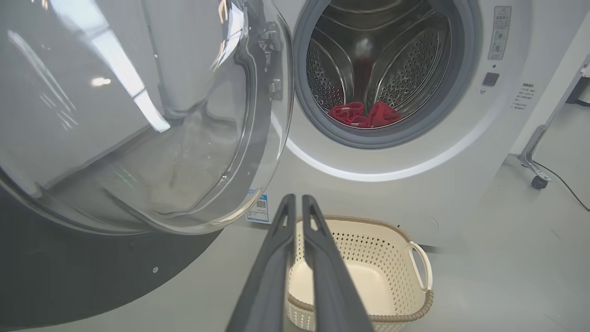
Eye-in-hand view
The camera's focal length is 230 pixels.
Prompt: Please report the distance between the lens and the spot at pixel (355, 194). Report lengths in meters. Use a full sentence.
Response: Seen from the camera, the spot at pixel (355, 194) lies at a depth of 0.559 meters.

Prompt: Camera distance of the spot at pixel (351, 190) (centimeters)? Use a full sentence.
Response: From where the picture was taken, the spot at pixel (351, 190) is about 55.3 centimeters away.

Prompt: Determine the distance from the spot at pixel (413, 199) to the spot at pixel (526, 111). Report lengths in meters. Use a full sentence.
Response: In the real scene, the spot at pixel (413, 199) and the spot at pixel (526, 111) are separated by 0.265 meters, point to point.

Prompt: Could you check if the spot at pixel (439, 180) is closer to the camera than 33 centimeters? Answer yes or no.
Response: No

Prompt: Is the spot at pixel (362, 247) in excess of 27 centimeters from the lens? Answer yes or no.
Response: Yes

